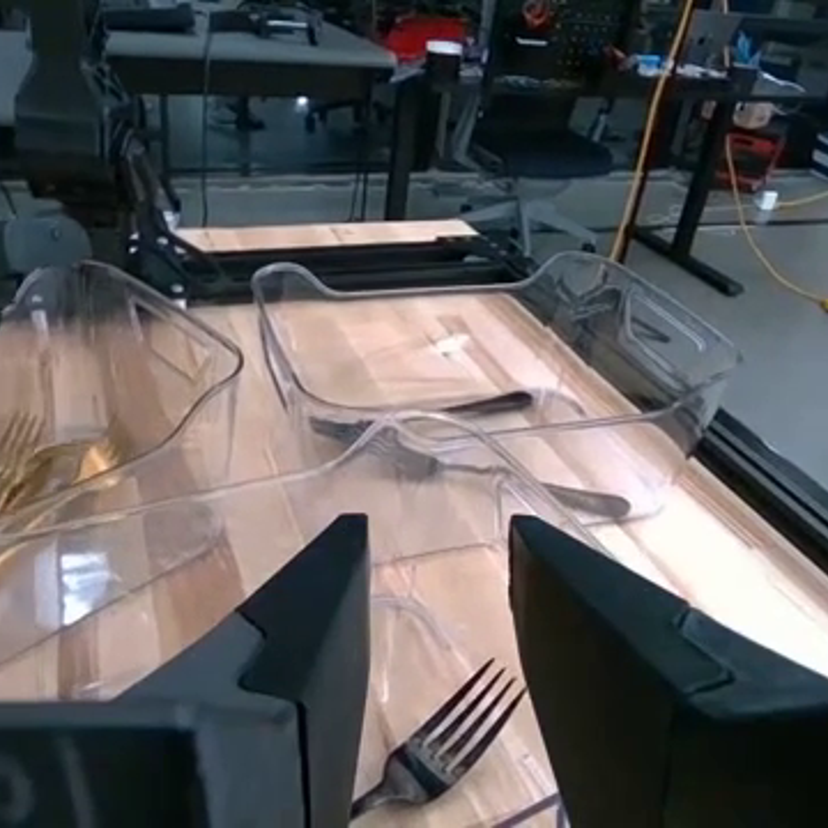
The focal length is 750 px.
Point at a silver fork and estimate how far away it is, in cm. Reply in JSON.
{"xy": [440, 725], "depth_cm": 31.6}
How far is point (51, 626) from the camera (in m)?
0.346
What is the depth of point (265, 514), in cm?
42.3
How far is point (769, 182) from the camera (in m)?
4.318
